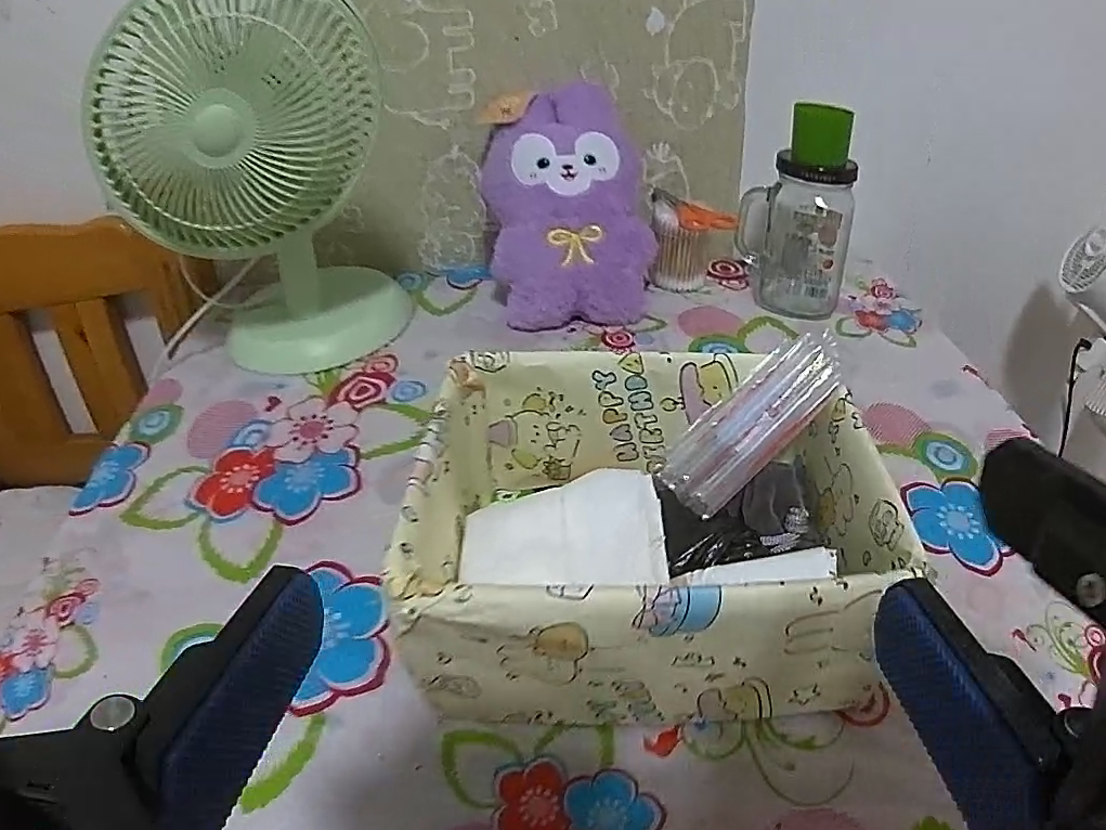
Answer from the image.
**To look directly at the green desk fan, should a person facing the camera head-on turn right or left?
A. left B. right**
B

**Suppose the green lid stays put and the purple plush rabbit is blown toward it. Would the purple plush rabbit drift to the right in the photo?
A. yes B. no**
A

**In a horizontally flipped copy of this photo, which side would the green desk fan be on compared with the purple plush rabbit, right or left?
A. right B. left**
A

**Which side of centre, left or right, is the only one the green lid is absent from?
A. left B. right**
A

